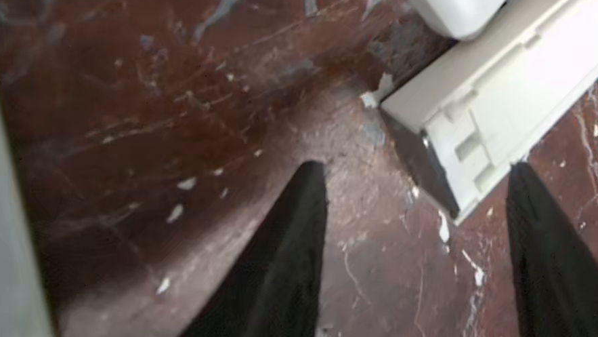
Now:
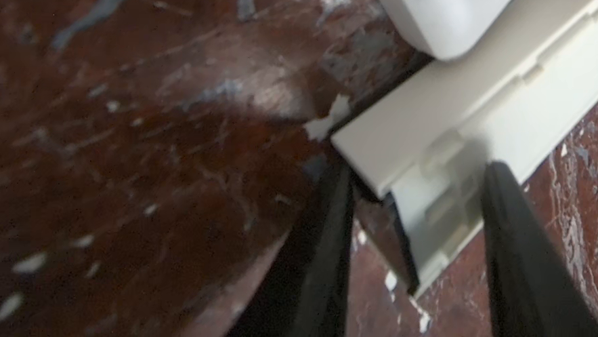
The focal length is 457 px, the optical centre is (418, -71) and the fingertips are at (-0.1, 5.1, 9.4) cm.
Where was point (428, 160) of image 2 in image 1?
[452, 106]
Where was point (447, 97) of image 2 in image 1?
[465, 65]
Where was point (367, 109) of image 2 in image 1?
[406, 83]
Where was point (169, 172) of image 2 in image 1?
[268, 126]
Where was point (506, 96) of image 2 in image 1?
[512, 59]
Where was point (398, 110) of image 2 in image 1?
[428, 79]
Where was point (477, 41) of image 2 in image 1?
[486, 23]
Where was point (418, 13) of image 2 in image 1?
[434, 2]
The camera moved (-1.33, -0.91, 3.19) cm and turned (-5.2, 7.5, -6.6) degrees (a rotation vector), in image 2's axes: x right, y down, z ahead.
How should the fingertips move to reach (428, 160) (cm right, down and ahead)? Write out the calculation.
Same point in image 1: (452, 106)
Lens distortion: small
Corrected for the turn = (452, 106) rotated by (5.2, -7.5, 6.6) degrees = (374, 59)
Shift in y = 59 - 160 = -101 px
Pixels from centre = 59 - (-71) = 130 px
Depth = (focal length · move down - pixels from centre · move ahead) / shift = (457 · (-0.91) - 130 · 3.19) / (-101) = (-415.87 - 414.7) / (-101) = -830.57 / (-101) = 8.2 cm
Right of the camera ≈ 0.2 cm
Down from the camera ≈ 3.9 cm
From the fingertips = (right, down, depth) - fingertips = (0.2, 3.9, 8.2) - (-0.1, 5.1, 9.4) = (0.3, -1.2, -1.2) cm
Between the fingers? maybe
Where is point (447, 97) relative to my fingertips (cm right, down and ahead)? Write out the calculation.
Same point in image 1: (465, 65)
Lens distortion: small
Corrected for the turn = (465, 65) rotated by (5.2, -7.5, 6.6) degrees = (392, 22)
Shift in y = 22 - 97 = -75 px
Pixels from centre = 22 - (-71) = 93 px
Depth = (focal length · move down - pixels from centre · move ahead) / shift = (457 · (-0.91) - 93 · 3.19) / (-75) = (-415.87 - 296.67) / (-75) = -712.54 / (-75) = 9.5 cm
Right of the camera ≈ 0.6 cm
Down from the camera ≈ 3.3 cm
From the fingertips = (right, down, depth) - fingertips = (0.6, 3.3, 9.5) - (-0.1, 5.1, 9.4) = (0.7, -1.8, 0.1) cm
Between the fingers? maybe
